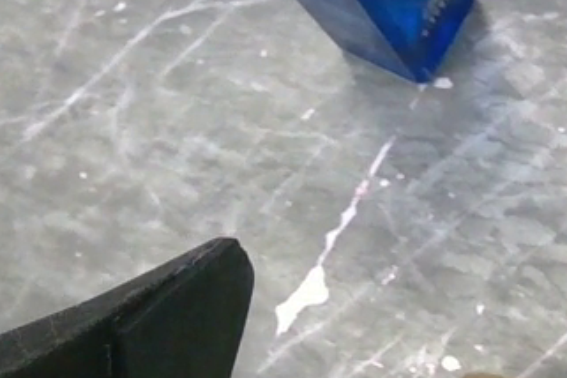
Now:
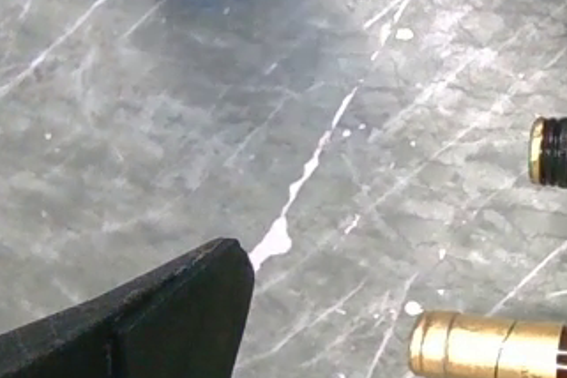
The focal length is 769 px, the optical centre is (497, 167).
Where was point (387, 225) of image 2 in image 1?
[425, 278]
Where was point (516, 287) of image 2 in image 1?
[555, 344]
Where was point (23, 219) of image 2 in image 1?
[57, 259]
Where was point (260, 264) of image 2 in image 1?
[296, 313]
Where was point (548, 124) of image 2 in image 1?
out of view
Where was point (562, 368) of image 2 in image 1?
out of view
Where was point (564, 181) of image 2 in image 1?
out of view
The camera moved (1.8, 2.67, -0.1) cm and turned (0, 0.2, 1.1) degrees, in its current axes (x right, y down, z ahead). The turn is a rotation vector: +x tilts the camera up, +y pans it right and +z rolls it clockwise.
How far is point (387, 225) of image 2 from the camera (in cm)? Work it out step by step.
Same point in image 1: (425, 278)
Lens distortion: small
With the camera's turn undone = (425, 278) rotated by (0, -0.2, -1.1) degrees = (424, 279)
Shift in y = 279 - 225 = 54 px
Pixels from centre = 279 - 167 = 112 px
Depth = (focal length * move down - pixels from centre * move ahead) / shift = (769 * 2.67 - 112 * (-0.1)) / 54 = (2053.23 - (-11.2)) / 54 = 2064.43 / 54 = 38.2 cm
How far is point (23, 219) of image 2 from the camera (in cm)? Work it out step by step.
Same point in image 1: (57, 259)
Lens distortion: small
With the camera's turn undone = (57, 259) rotated by (0, -0.2, -1.1) degrees = (55, 268)
Shift in y = 268 - 219 = 49 px
Pixels from centre = 268 - 167 = 101 px
Depth = (focal length * move down - pixels from centre * move ahead) / shift = (769 * 2.67 - 101 * (-0.1)) / 49 = (2053.23 - (-10.1)) / 49 = 2063.33 / 49 = 42.1 cm
